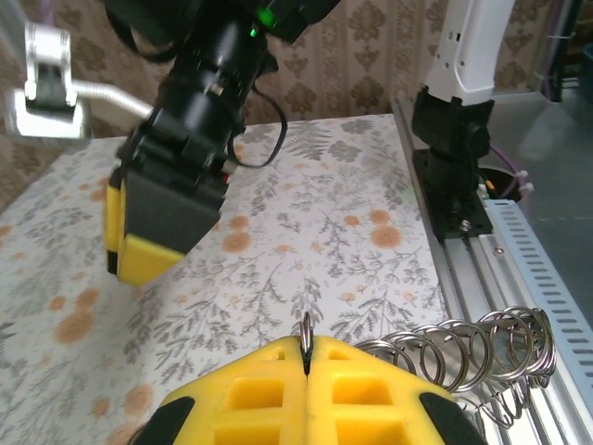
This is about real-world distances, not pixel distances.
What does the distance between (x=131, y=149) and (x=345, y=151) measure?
0.472m

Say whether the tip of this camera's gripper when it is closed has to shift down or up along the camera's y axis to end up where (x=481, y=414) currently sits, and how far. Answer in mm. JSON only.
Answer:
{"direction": "down", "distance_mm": 131}

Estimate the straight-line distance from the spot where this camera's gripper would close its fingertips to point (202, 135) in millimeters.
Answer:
160

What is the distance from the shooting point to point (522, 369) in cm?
29.4

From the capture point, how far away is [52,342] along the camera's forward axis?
0.416 m

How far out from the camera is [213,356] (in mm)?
379

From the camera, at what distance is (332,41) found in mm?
688

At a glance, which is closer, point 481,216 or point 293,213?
point 481,216

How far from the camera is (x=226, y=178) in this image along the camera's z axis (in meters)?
0.241

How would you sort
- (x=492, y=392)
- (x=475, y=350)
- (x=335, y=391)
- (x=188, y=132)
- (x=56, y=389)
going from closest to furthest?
1. (x=335, y=391)
2. (x=188, y=132)
3. (x=492, y=392)
4. (x=475, y=350)
5. (x=56, y=389)

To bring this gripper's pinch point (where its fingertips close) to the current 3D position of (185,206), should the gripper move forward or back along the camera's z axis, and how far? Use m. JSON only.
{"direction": "forward", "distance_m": 0.121}

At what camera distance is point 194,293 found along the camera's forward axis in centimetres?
44.4

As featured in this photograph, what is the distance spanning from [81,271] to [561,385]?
573mm

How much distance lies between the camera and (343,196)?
54.8 cm

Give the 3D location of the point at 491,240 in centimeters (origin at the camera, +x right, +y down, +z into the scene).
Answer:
(24.0, 2.2, 44.8)

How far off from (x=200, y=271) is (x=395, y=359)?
265 millimetres

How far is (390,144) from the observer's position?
640 mm

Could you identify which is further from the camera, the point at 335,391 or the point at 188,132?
the point at 188,132

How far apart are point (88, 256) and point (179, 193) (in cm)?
38.9

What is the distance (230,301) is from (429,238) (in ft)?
0.864

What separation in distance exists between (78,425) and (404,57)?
2.474ft

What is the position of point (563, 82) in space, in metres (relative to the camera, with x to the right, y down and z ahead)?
(0.511, -0.273, 0.691)

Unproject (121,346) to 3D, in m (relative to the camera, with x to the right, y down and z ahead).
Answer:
(-0.199, 0.138, 0.402)

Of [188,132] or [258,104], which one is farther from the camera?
[258,104]

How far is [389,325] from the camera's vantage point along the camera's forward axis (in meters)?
0.380

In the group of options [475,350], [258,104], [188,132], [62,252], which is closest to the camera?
[188,132]

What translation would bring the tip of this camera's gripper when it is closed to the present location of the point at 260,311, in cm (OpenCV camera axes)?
(-4.6, 6.6, 32.0)
